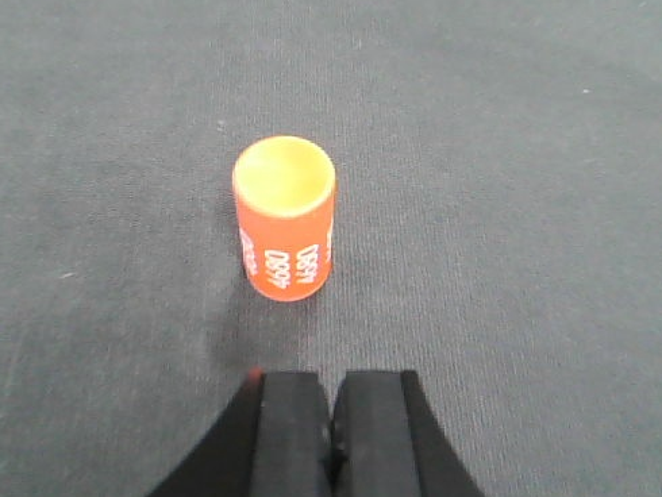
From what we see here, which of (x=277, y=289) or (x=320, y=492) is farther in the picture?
(x=277, y=289)

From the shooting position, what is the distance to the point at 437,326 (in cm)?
33.8

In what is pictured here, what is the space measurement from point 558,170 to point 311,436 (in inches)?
13.00

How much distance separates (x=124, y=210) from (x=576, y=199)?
25.4cm

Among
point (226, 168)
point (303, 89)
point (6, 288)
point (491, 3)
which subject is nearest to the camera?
point (6, 288)

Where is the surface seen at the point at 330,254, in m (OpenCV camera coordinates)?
(0.000, 0.003, 0.357)

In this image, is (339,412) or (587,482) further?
(587,482)

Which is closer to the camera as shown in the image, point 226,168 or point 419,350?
point 419,350

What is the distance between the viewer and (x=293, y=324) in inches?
13.21

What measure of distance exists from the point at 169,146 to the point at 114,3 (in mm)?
139

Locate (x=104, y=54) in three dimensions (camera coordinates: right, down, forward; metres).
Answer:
(-0.149, -0.128, 0.434)

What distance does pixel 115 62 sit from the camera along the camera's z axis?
0.430m

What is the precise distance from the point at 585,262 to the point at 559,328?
0.143ft

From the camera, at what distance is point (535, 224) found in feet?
1.219

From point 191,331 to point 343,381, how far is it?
23.1 cm

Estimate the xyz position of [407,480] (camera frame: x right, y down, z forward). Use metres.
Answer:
(0.010, 0.030, 0.089)

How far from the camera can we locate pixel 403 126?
407 millimetres

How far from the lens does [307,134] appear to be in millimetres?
402

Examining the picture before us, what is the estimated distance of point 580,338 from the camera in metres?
0.337

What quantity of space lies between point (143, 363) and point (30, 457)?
6.2cm

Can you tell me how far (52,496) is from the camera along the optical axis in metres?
0.293

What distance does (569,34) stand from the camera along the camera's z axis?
0.449m

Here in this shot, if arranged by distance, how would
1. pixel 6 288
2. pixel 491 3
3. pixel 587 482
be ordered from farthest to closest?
pixel 491 3 → pixel 6 288 → pixel 587 482
